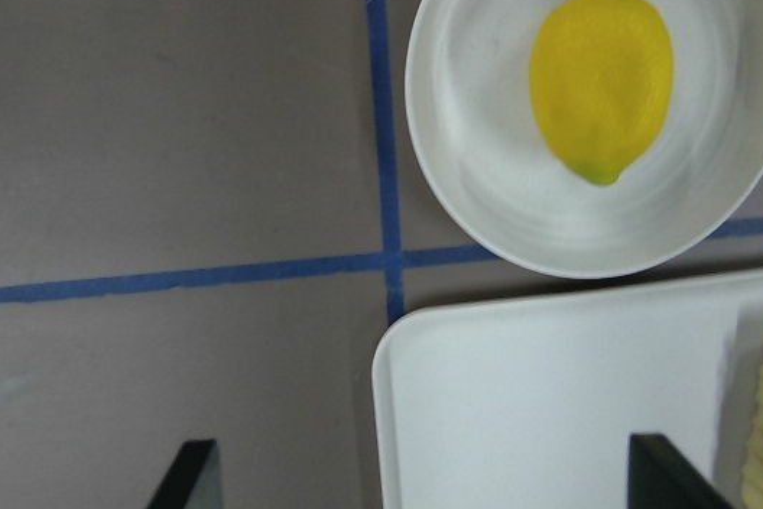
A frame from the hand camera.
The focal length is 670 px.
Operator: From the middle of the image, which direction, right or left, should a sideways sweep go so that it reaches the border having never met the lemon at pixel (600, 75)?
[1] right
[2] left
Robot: 2
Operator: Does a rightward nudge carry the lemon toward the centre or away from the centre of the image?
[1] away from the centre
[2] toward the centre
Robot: 1
